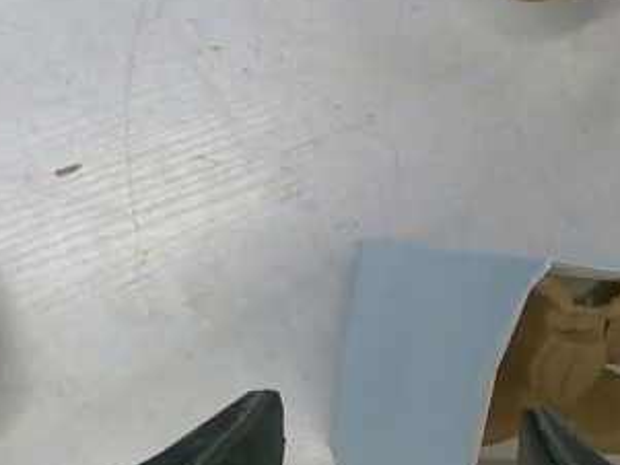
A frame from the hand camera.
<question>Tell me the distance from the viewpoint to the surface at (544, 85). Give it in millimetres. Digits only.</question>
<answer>425</answer>
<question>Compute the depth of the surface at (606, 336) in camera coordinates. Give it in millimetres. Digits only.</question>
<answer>384</answer>
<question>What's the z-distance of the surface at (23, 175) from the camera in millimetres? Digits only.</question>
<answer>403</answer>
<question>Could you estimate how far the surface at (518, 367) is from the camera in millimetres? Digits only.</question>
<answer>392</answer>
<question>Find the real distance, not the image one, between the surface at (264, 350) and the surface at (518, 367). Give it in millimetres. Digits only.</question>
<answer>128</answer>
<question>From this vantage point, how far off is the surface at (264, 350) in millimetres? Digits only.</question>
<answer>414</answer>
